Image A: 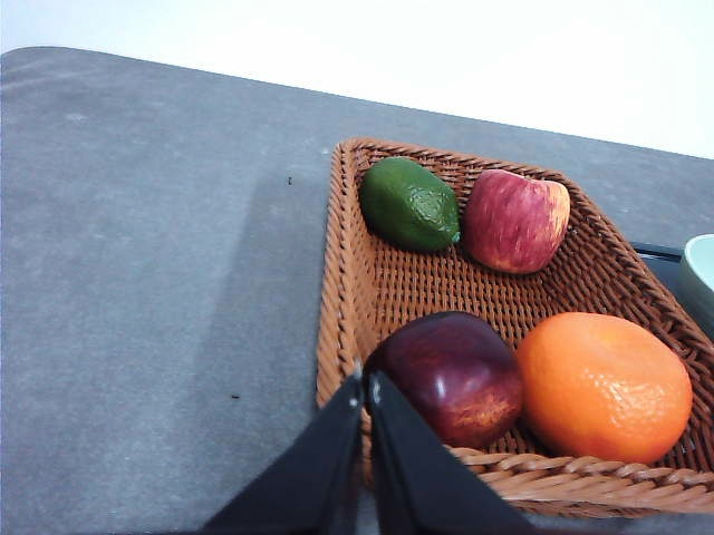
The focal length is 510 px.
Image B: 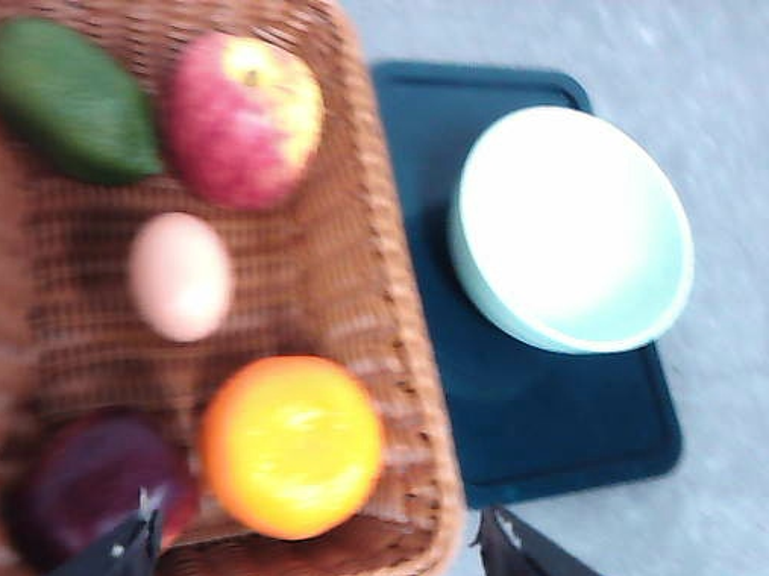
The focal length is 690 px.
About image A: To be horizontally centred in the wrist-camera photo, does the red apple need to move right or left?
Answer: Left.
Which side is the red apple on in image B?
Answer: Left.
